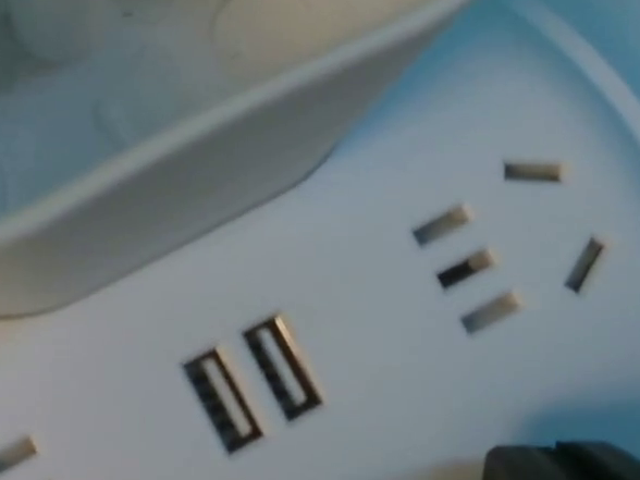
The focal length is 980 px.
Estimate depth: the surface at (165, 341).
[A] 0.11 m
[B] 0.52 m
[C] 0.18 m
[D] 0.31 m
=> A
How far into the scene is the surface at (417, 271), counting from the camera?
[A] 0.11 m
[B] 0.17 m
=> A
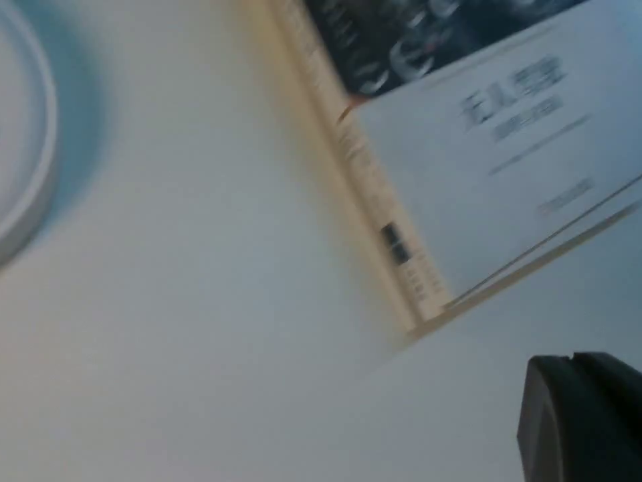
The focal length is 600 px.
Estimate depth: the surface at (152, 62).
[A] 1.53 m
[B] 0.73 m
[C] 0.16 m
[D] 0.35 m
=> D
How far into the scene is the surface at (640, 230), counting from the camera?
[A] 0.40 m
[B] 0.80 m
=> A
